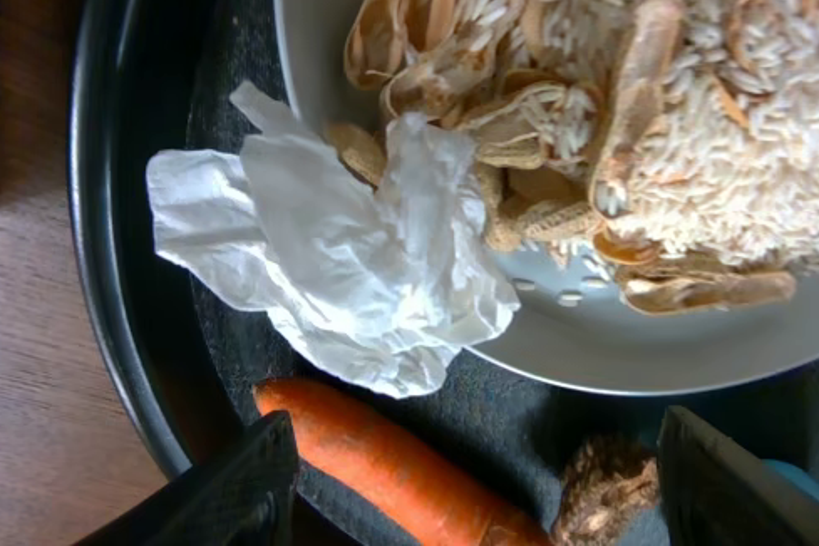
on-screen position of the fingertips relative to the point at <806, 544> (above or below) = above
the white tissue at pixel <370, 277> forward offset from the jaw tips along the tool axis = 0.010 m
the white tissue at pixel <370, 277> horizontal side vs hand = left
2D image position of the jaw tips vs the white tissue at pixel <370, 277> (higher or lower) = lower
